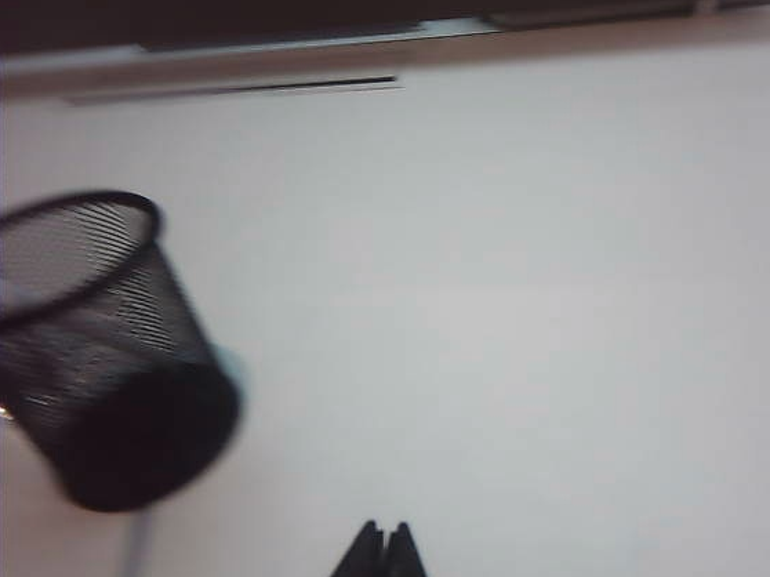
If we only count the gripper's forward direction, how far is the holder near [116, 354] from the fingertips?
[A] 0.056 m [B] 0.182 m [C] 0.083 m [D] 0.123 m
D
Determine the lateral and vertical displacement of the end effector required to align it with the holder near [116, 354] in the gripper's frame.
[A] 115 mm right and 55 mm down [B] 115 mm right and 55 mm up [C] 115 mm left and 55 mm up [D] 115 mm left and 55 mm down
D
